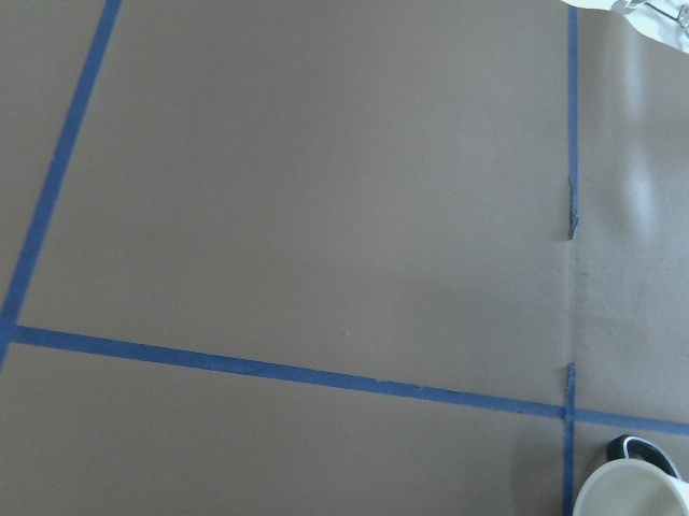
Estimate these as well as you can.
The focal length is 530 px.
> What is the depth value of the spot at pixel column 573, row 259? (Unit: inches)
19.2
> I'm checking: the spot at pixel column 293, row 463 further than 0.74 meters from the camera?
no
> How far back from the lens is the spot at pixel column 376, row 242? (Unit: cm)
41.9
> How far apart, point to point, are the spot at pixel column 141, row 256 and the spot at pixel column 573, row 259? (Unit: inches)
14.3
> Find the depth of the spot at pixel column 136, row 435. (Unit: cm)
33.2
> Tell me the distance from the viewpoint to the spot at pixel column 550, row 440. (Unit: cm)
43.7
